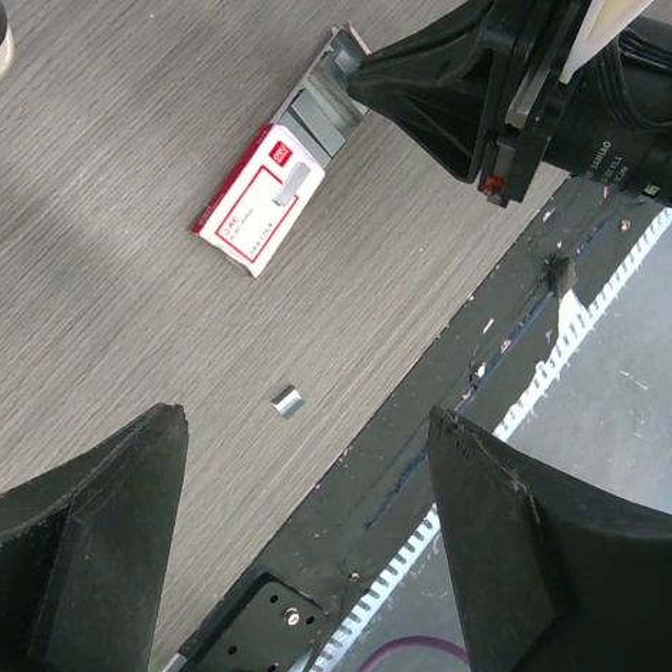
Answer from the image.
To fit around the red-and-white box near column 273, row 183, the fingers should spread 4.0 centimetres.
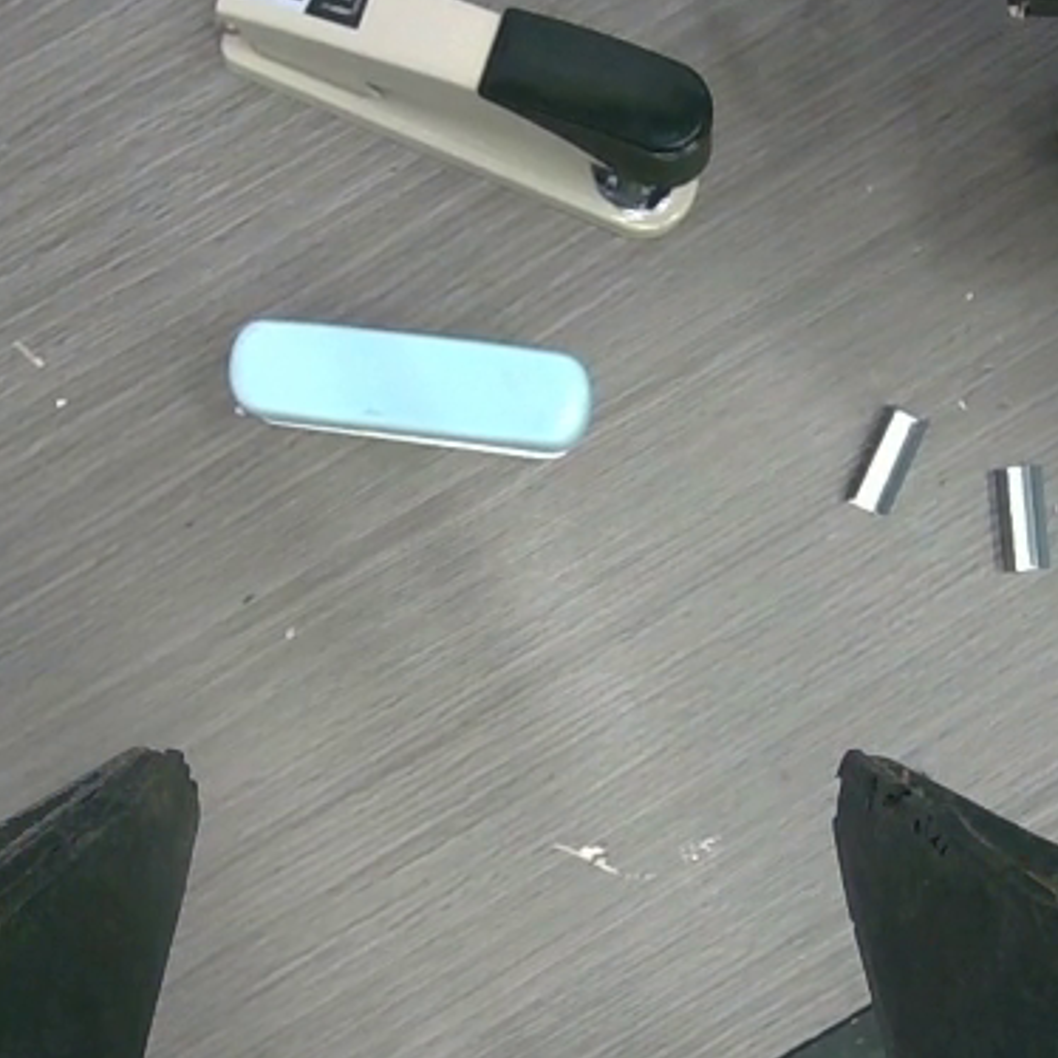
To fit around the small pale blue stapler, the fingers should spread 2.9 centimetres.
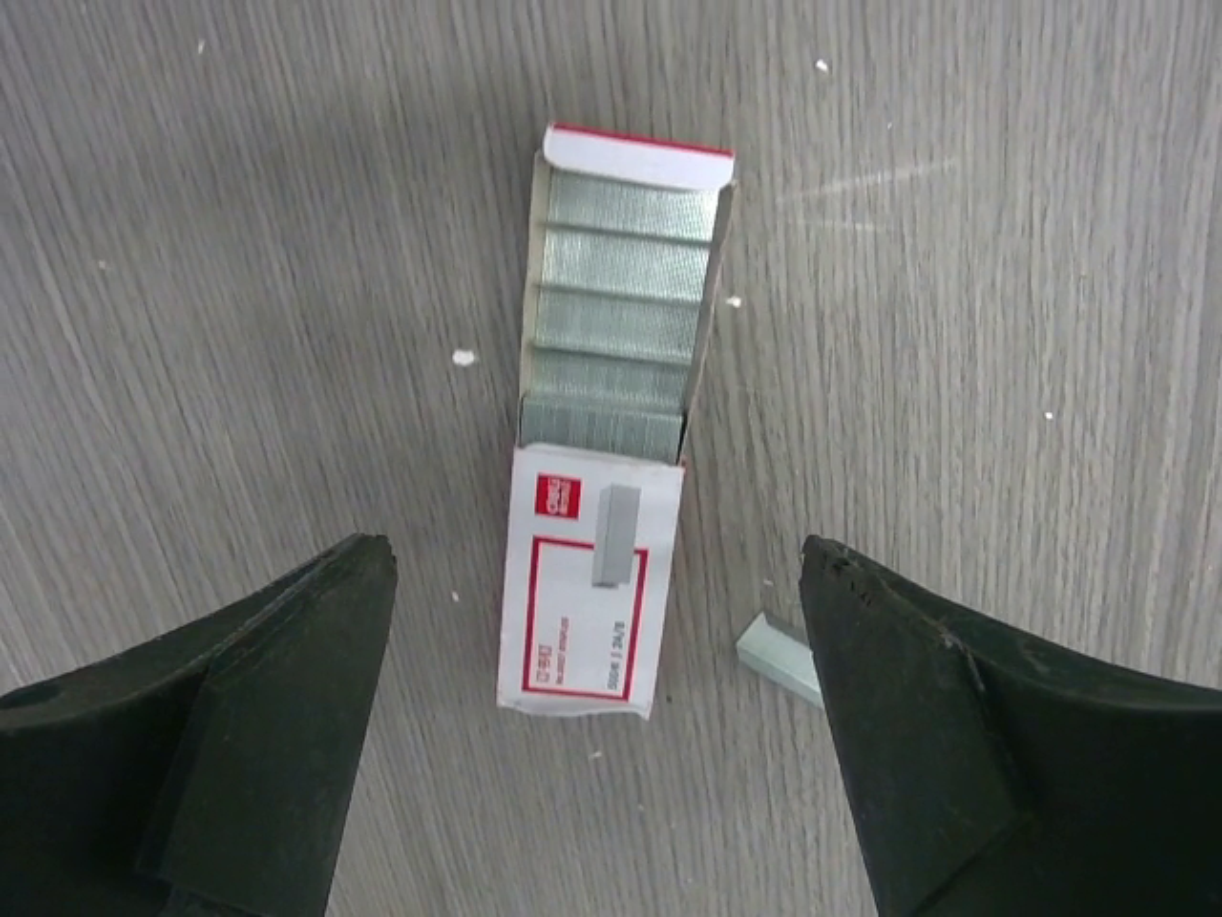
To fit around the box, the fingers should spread 3.7 centimetres.
